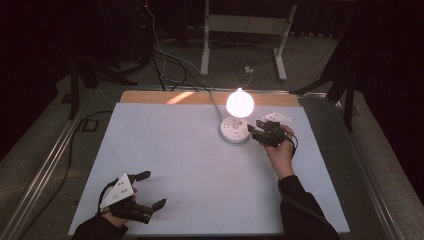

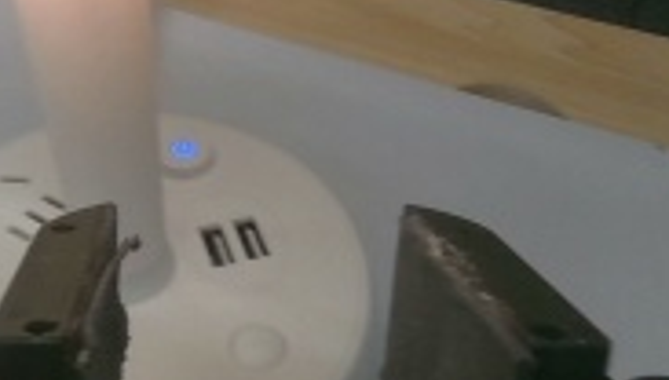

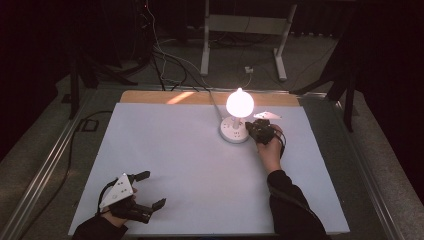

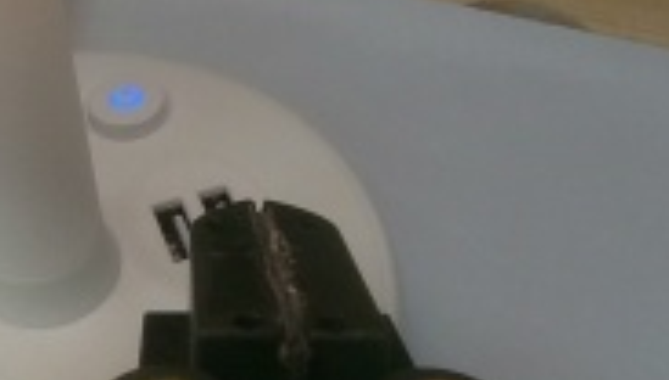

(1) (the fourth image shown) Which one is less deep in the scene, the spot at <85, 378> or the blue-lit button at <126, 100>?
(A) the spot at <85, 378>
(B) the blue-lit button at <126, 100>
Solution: A
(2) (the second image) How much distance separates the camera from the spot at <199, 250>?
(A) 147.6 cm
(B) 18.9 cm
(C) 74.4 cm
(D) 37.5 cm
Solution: B
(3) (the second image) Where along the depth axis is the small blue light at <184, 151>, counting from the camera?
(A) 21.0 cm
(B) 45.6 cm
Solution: A
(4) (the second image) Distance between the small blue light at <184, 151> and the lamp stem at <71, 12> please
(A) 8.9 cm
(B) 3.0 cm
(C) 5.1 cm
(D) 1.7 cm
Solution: A
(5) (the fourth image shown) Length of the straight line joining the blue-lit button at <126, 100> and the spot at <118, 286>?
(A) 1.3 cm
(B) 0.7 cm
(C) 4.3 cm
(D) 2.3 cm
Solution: C
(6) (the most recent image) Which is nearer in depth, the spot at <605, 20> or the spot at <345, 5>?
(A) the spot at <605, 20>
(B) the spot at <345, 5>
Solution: B
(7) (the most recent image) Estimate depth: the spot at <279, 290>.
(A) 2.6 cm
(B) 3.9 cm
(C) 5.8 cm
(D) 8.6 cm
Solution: D
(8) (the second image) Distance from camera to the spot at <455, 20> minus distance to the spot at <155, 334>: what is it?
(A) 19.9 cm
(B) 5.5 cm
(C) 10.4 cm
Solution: A
